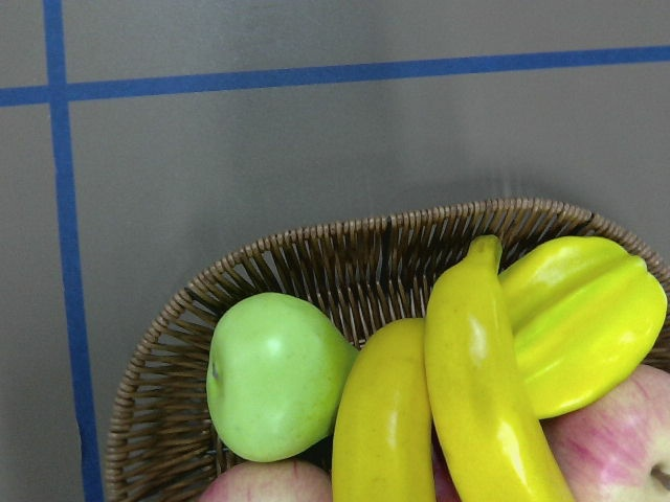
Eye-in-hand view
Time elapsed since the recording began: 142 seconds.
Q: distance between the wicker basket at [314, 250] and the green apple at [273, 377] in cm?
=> ~6.9 centimeters
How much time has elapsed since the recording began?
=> The time elapsed since the recording began is 142 seconds.
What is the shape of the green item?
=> Rounded, like an apple
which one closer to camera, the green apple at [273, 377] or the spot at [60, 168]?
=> the green apple at [273, 377]
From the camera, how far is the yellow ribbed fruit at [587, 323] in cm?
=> ~19.3 centimeters
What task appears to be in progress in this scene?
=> The task appears to involve picking fruit from a basket or placing fruit into it.
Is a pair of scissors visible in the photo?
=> No, a pair of scissors is not visible in the photo.
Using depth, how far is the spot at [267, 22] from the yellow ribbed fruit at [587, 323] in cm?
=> ~22.5 centimeters
